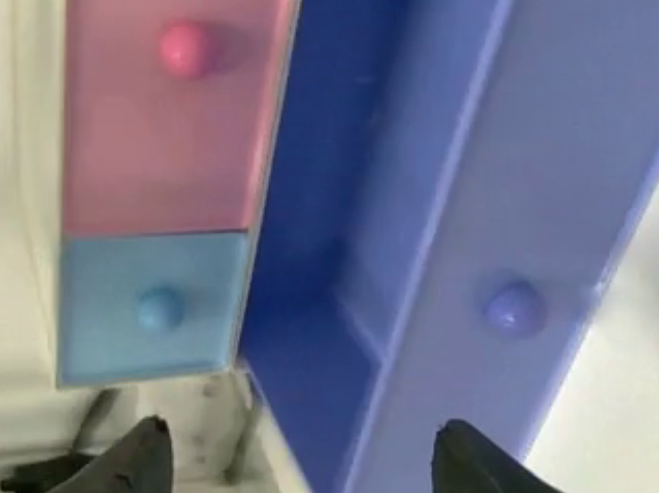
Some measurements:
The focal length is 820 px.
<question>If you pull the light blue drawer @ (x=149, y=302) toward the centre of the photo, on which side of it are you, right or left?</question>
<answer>right</answer>
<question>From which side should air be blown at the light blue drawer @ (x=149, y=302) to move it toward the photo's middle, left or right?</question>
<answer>left</answer>
